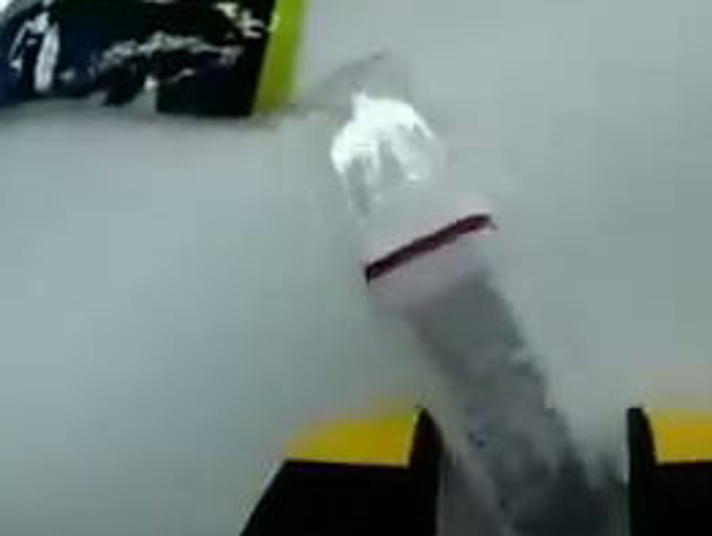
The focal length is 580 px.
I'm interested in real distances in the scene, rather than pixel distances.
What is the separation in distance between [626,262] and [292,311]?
3.24 inches

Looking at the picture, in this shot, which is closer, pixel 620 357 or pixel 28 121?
pixel 620 357

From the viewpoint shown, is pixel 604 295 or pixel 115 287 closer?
pixel 604 295

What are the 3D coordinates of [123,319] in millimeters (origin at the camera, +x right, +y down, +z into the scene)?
(-67, 17, 154)

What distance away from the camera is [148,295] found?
15.2 centimetres

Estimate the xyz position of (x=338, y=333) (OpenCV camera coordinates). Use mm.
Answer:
(-5, 16, 140)

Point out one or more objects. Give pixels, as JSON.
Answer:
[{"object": "fallen bottle", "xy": [452, 344]}]

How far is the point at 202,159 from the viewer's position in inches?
5.94

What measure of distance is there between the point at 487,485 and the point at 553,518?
0.018 m

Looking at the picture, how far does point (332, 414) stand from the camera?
140 mm

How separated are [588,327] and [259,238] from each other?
84 mm

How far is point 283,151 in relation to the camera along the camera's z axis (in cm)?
14.6

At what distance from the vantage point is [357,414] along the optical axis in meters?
0.138

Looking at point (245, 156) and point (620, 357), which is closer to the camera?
point (620, 357)

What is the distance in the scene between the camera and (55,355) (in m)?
0.159

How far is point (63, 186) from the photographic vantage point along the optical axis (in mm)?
161

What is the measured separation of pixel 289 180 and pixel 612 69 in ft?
0.288

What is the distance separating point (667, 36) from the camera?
0.125 meters
